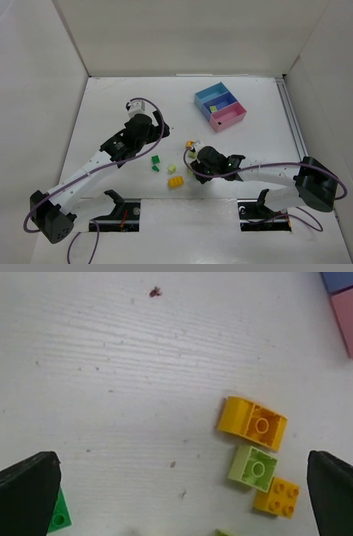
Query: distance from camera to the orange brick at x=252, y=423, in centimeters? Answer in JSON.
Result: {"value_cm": 35.6}
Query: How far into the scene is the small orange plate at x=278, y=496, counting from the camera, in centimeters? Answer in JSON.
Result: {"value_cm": 36.5}
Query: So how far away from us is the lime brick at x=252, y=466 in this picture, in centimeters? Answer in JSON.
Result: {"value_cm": 35.2}
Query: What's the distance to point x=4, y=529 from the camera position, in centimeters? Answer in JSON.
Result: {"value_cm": 11.1}
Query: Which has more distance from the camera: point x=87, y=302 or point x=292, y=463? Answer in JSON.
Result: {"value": "point x=292, y=463"}
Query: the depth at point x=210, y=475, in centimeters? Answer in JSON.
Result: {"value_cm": 35.9}
